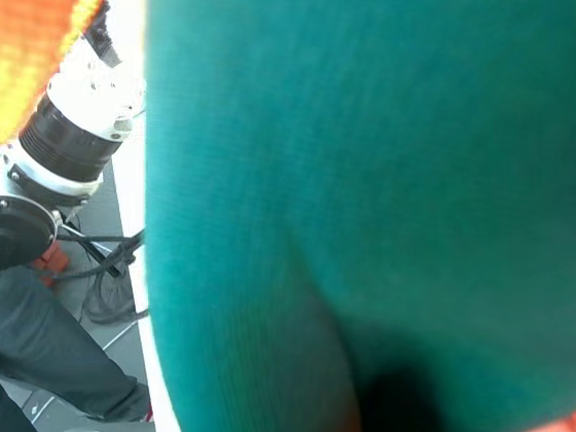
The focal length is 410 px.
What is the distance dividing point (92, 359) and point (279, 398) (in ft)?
3.44

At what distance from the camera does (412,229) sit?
5.4cm

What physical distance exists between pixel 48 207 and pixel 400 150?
283mm

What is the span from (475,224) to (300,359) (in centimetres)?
2.9

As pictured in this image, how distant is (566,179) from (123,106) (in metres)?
0.26

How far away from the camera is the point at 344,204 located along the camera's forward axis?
0.05 m

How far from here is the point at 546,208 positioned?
5.4 cm

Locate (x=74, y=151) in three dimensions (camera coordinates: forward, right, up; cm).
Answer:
(25.8, -13.9, 4.2)

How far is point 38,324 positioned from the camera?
2.669 ft

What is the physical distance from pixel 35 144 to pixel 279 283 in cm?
26.6

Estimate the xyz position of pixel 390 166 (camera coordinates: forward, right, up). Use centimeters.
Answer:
(5.2, 1.3, 0.6)

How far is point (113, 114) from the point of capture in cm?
26.0

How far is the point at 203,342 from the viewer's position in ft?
0.18

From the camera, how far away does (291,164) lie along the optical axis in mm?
51

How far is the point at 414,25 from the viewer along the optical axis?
0.05 meters

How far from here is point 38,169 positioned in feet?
0.86

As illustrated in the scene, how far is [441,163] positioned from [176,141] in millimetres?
33

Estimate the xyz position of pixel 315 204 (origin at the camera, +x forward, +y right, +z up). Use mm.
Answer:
(52, 3, 1)
